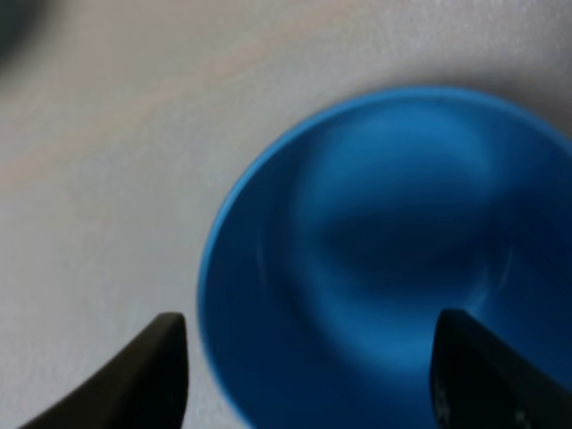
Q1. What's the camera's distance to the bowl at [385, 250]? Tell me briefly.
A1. Close to 20 cm.

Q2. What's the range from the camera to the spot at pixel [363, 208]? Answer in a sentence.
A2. It's about 19 cm away.

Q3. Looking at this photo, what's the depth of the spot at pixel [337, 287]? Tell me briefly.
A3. Approximately 20 cm.

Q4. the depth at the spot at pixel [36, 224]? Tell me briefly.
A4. About 20 cm from the camera.

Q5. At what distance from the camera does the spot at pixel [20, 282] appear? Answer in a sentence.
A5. The depth is 20 cm.

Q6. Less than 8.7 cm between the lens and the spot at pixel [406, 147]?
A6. no

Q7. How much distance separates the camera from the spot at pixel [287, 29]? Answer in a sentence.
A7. The depth is 18 cm.

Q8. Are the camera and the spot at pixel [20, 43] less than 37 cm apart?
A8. yes

